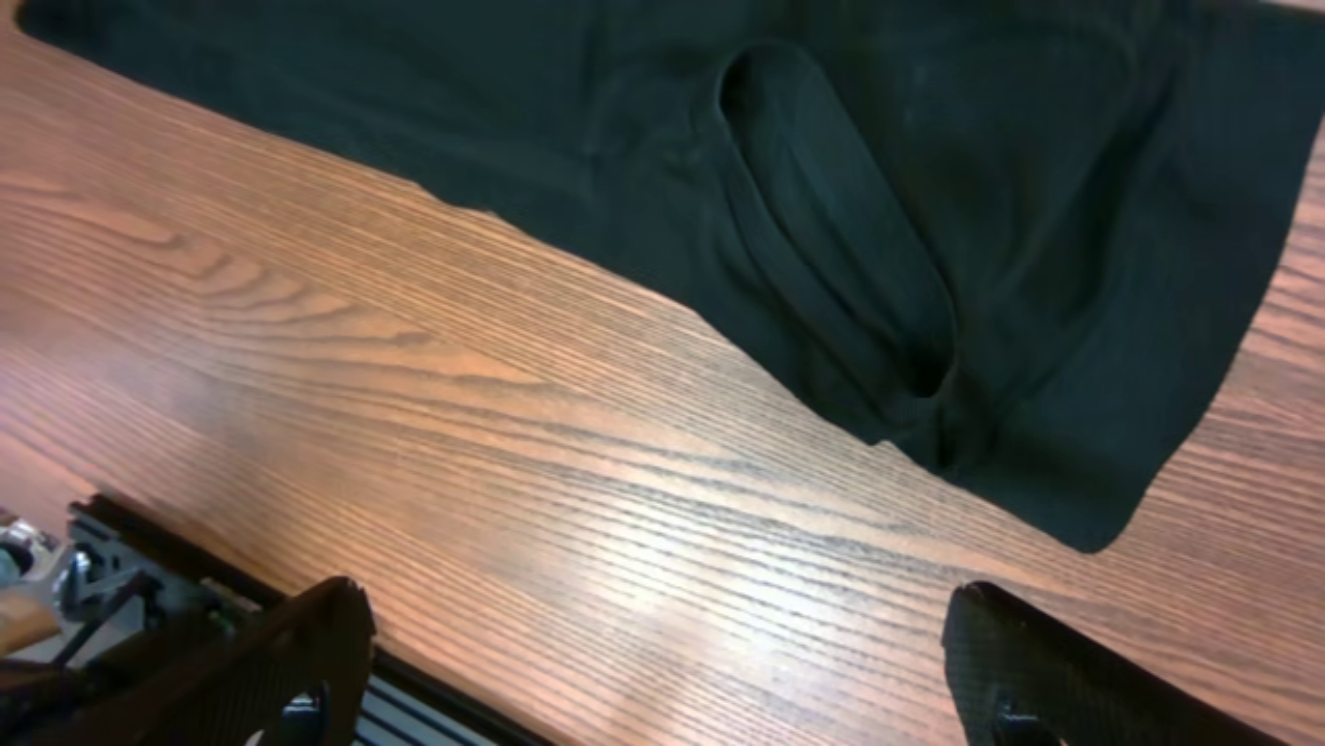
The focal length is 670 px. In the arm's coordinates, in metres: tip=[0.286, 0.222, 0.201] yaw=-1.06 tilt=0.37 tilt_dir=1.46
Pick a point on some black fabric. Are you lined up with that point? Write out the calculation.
Black fabric: at (955, 193)
Spot straight below the gripper: (804, 353)
Gap right in the image ≈ 0.054 m
Gap up in the image ≈ 0.066 m
Image right, in the arm's axes = (cos(yaw), sin(yaw)) = (cos(-1.06), sin(-1.06)) = (0.489, -0.872)
Image up, in the arm's axes = (-sin(yaw), cos(yaw)) = (0.872, 0.489)
Move = gap right × image right + gap up × image up = 0.054 × (0.489, -0.872) + 0.066 × (0.872, 0.489) = (0.084, -0.015) m
Goal = tip + move = (0.286, 0.222) + (0.084, -0.015) = (0.370, 0.207) m
Length of the move = √(0.084² + (-0.015)²) = 0.085 m
Lined up (within 0.02 m)? 0.085 ≥ 0.02, so no
